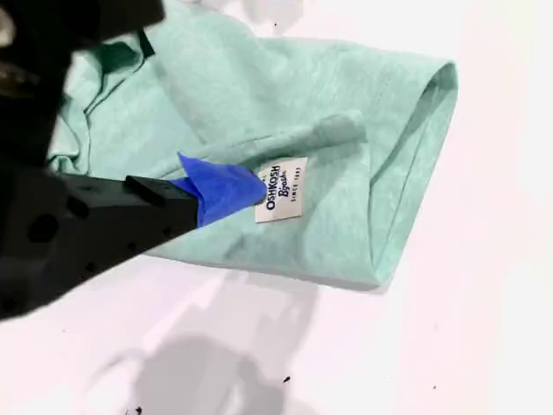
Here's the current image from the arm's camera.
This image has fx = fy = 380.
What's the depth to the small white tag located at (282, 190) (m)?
0.131 meters.
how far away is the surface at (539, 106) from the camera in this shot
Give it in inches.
4.6 inches.
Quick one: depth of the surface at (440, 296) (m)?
0.115 meters.
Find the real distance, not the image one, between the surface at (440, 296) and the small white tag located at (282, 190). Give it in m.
0.062 meters.
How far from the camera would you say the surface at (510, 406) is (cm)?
10.2 centimeters.
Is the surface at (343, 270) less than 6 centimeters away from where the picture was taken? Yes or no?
No.
